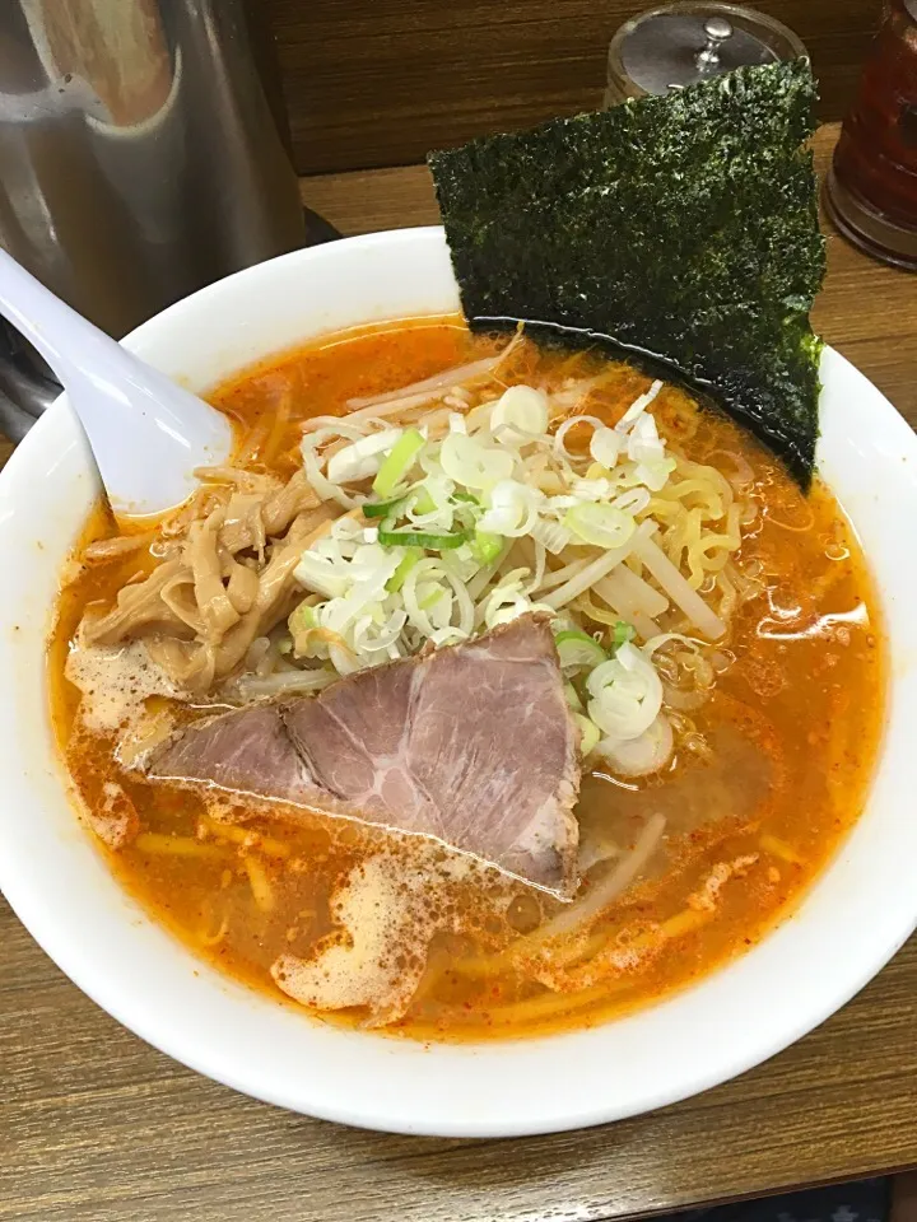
length the sliced chashu pork please
1. 8 centimetres
2. 2 centimetres
3. 1 centimetre
4. 4 centimetres
-> 1
Does the ramen or the nori seaweed sheet sit farther from the camera?
1. the nori seaweed sheet
2. the ramen
-> 1
Jaw opening for the nori seaweed sheet?
1. 83 centimetres
2. 19 centimetres
3. 40 centimetres
4. 9 centimetres
-> 4
Depth estimate for the sliced chashu pork, please.
1. 62 centimetres
2. 30 centimetres
3. 126 centimetres
4. 15 centimetres
-> 2
How wide is the ramen, so I know how far to open the claw?
1. 34 centimetres
2. 17 centimetres
-> 2
Not the pixel distance, the real one: how far is the sliced chashu pork at (419, 750) from the ramen at (469, 686) in centimetres? Round it.
-> 2 centimetres
